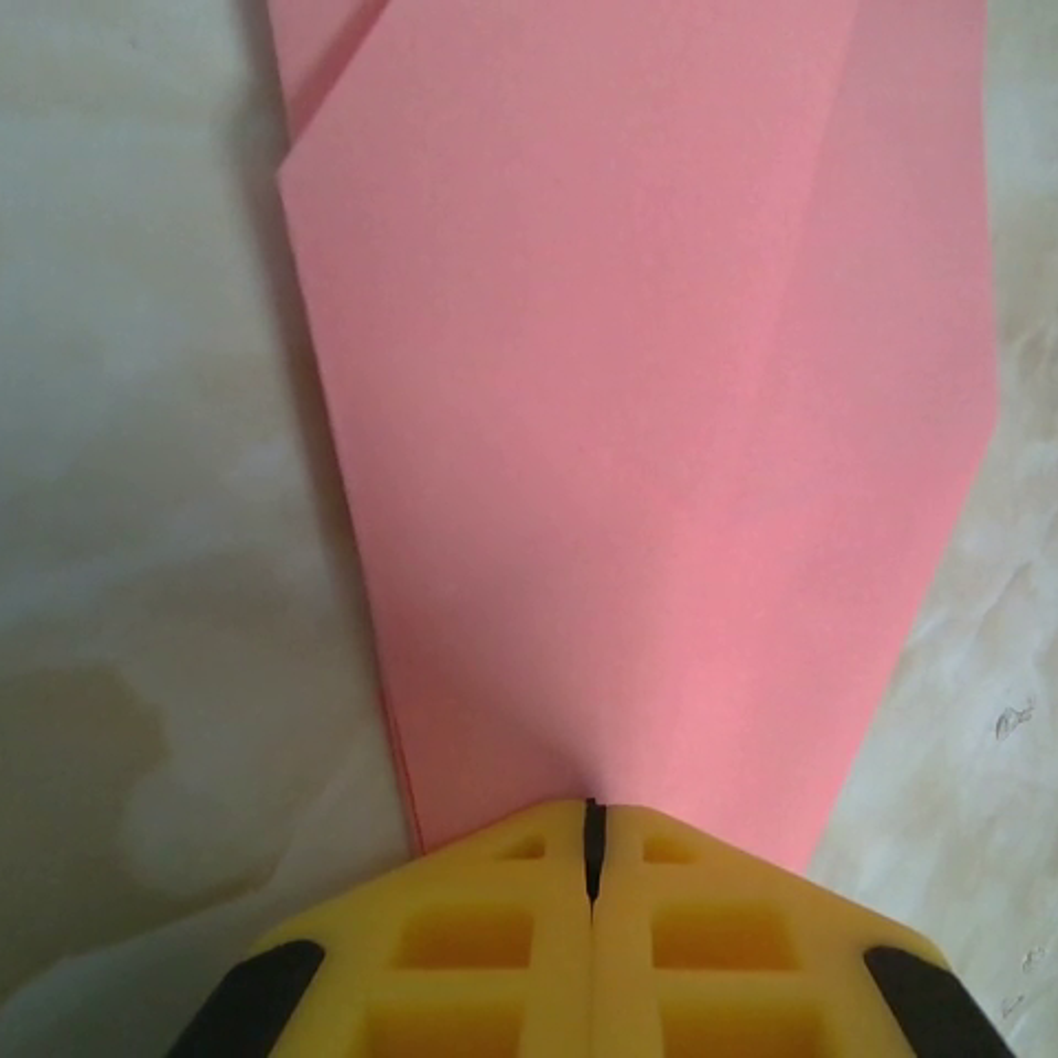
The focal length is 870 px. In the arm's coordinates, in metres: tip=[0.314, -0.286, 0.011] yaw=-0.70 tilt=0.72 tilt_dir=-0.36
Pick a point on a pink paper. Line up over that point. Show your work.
Pink paper: pixel (646, 258)
Going straight down, the gripper lands at: (578, 842)
Gap right in the image ≈ 0.005 m
Gap up in the image ≈ 0.062 m
Image right, in the arm's axes = (cos(yaw), sin(yaw)) = (cos(-0.70), sin(-0.70)) = (0.765, -0.644)
Image up, in the arm's axes = (-sin(yaw), cos(yaw)) = (0.644, 0.765)
Move = gap right × image right + gap up × image up = 0.005 × (0.765, -0.644) + 0.062 × (0.644, 0.765) = (0.044, 0.044) m
Goal = tip + move = (0.314, -0.286) + (0.044, 0.044) = (0.358, -0.242) m
Length of the move = √(0.044² + 0.044²) = 0.062 m
Lined up before the move (within 0.02 m)? 0.062 ≥ 0.02, so no
